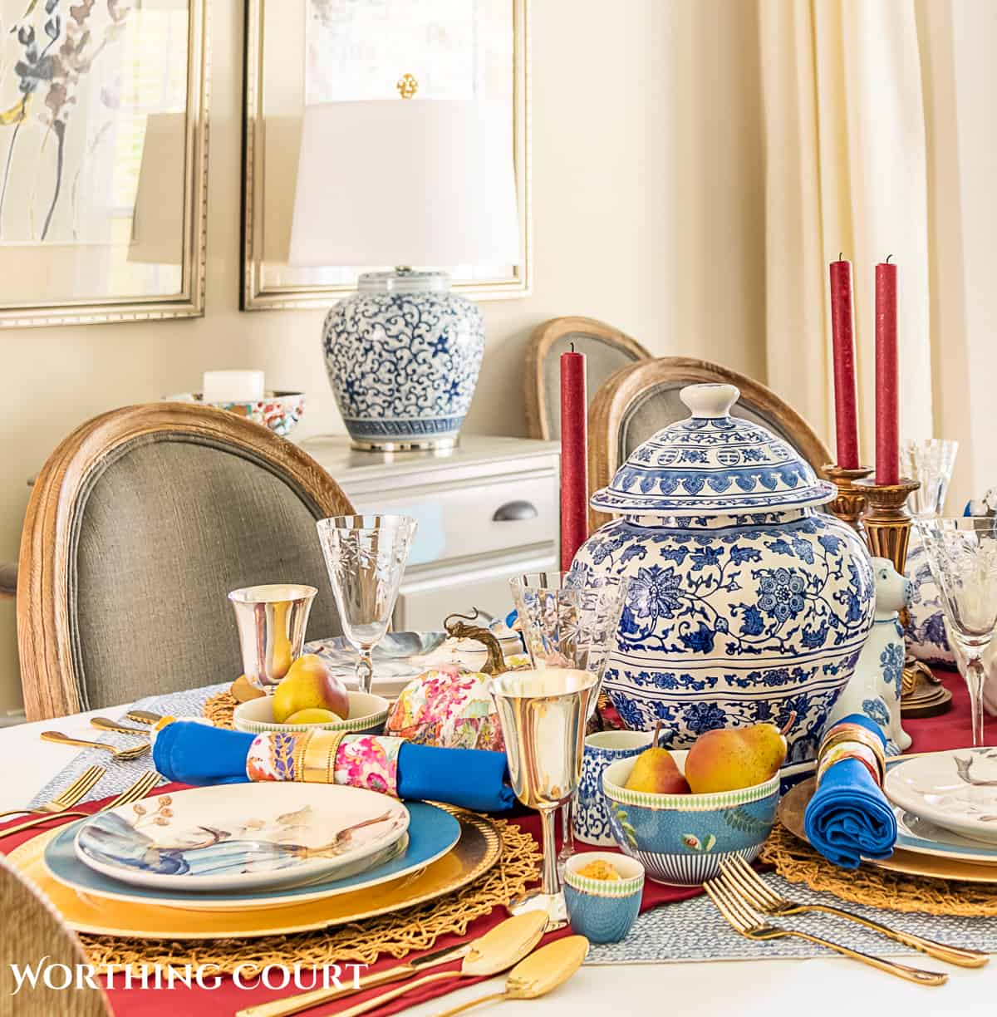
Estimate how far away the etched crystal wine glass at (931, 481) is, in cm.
248.6
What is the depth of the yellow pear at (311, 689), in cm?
207.9
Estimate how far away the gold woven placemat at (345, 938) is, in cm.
175.5
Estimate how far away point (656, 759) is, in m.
1.876
